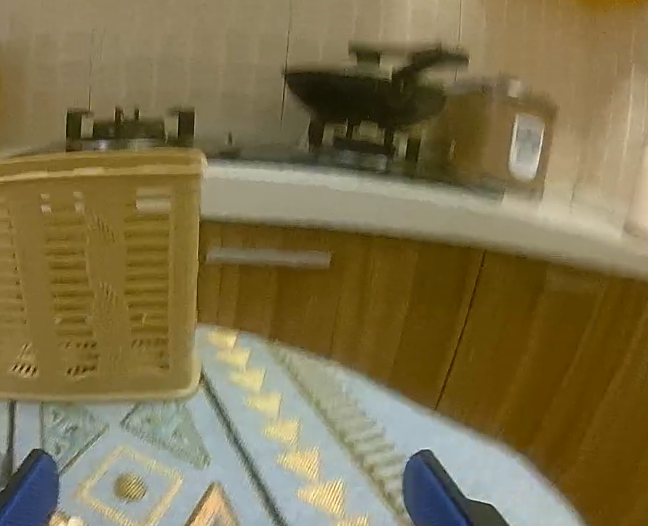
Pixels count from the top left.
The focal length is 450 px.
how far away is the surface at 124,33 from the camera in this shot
86.7cm

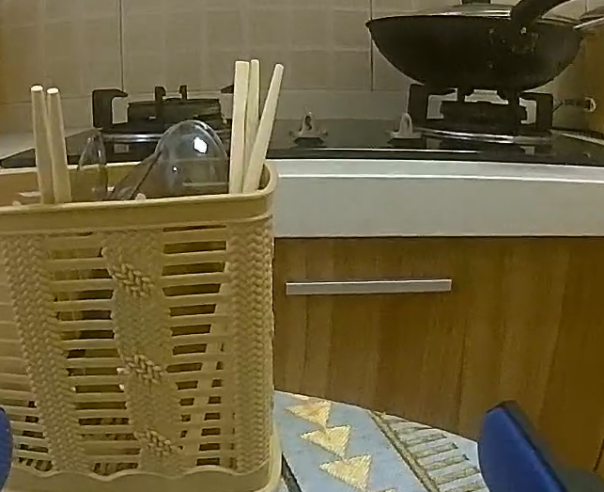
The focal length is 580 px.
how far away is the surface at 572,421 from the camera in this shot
56.9cm

